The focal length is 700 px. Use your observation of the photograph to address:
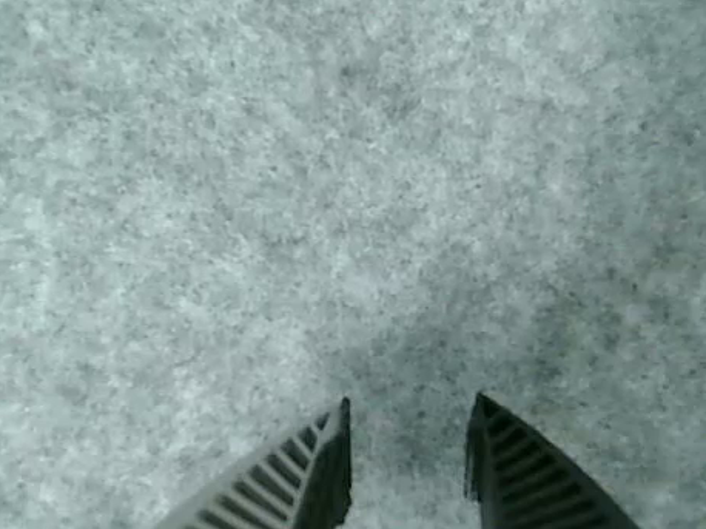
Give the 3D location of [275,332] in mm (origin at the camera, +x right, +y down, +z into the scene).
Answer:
(-15, 13, 132)

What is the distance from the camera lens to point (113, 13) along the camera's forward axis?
0.125m

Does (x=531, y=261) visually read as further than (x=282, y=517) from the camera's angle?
Yes

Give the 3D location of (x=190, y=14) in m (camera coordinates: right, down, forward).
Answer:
(-0.028, -0.043, 0.125)

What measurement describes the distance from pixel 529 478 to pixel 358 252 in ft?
0.172

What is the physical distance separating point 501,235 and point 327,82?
1.68 inches

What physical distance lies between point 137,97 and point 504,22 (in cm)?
6.7

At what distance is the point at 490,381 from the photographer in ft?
0.440

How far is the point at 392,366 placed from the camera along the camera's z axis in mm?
133

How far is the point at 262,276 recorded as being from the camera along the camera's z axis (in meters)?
0.131

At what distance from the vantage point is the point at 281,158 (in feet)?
0.423

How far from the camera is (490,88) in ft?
0.422

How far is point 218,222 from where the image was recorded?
0.130m

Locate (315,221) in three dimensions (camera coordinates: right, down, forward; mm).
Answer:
(-7, -8, 130)

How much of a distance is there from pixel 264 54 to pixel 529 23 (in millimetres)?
48

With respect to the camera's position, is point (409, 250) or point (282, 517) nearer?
point (282, 517)

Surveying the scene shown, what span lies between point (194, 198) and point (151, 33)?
29 mm

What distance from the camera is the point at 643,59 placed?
129 mm

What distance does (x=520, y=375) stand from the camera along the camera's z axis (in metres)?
0.134
